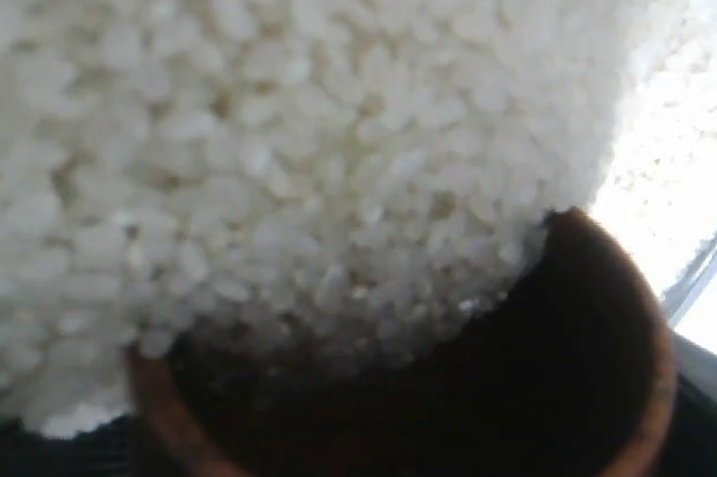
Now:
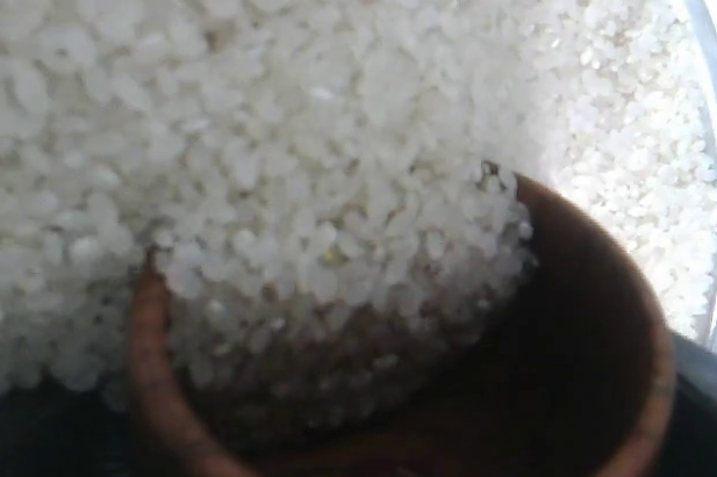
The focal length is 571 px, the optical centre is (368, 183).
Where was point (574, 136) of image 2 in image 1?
[684, 22]
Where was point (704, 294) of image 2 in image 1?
[715, 227]
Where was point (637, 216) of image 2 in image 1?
[697, 133]
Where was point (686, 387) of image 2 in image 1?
on the gripper
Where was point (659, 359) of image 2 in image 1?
on the gripper
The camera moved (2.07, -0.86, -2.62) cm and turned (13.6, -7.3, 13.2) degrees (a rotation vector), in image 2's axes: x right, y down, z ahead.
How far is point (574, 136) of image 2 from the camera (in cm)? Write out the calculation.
Match in image 1: (684, 22)
Lens distortion: small
Without the rotation = (684, 22) rotated by (-13.6, 7.3, -13.2) degrees = (733, 77)
Parallax in x = 733 - 574 = 159 px
Pixels from centre = 733 - 368 = 365 px
Depth = (focal length · move right - pixels from centre · move ahead) / parallax = (571 · 2.07 - 365 · (-2.62)) / 159 = (1181.97 - (-956.3)) / 159 = 2138.27 / 159 = 13.4 cm
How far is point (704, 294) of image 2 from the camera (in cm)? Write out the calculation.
Match in image 1: (715, 227)
Lens distortion: small
Without the rotation = (715, 227) rotated by (-13.6, 7.3, -13.2) degrees = (855, 276)
Parallax in x = 855 - 704 = 151 px
Pixels from centre = 855 - 368 = 487 px
Depth = (focal length · move right - pixels from centre · move ahead) / parallax = (571 · 2.07 - 487 · (-2.62)) / 151 = (1181.97 - (-1275.94)) / 151 = 2457.91 / 151 = 16.3 cm
